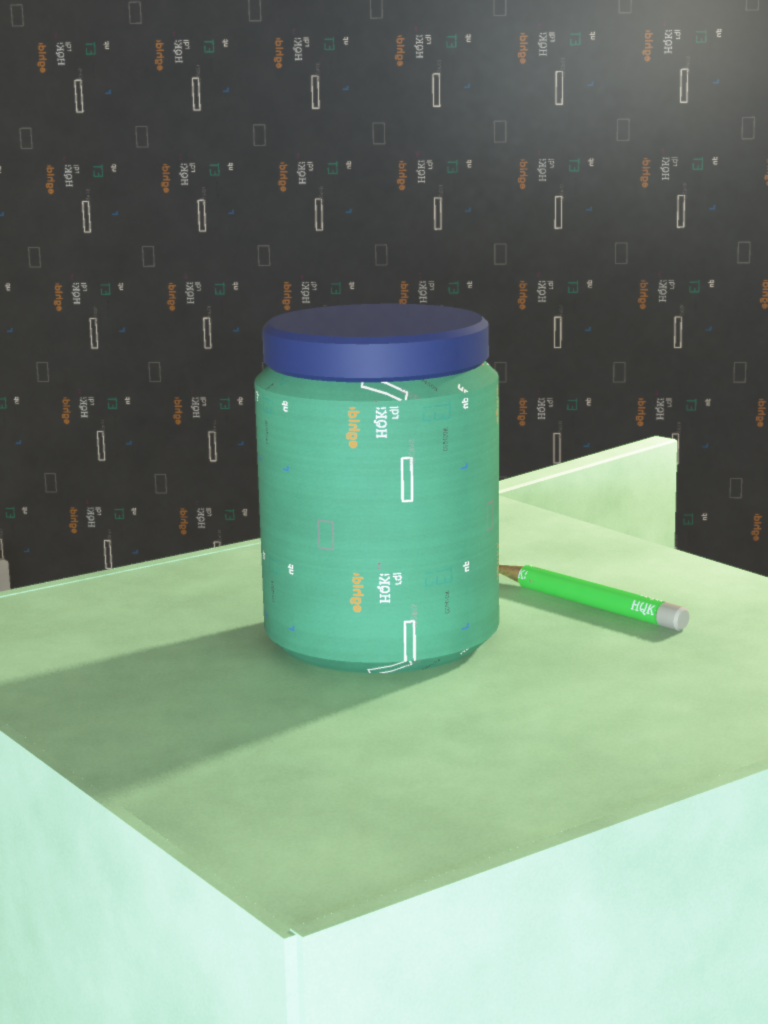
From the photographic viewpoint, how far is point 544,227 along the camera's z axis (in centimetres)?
294.6

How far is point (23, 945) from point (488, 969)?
0.181 meters

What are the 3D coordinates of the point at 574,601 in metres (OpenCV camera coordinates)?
(0.072, 0.034, 0.662)

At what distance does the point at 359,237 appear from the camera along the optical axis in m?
2.984

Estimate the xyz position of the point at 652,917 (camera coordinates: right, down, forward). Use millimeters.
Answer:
(76, 114, 491)

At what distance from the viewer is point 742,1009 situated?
1.717 ft

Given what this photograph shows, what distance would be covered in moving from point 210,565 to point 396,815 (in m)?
0.255

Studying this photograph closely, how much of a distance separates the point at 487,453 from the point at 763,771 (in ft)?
0.481

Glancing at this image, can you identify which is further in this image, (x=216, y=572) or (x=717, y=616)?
(x=216, y=572)

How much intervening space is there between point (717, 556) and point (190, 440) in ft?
3.133

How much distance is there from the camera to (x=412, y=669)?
0.593 metres

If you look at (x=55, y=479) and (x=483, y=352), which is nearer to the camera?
(x=483, y=352)

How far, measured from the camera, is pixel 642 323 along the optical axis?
2970mm

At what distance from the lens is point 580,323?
2.982m

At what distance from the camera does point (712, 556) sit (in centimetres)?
306.4

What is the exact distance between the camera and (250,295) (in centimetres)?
303.1

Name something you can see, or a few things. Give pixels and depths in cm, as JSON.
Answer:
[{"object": "jar", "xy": [378, 485], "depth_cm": 56.9}]

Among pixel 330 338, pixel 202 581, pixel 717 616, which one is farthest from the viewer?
pixel 202 581
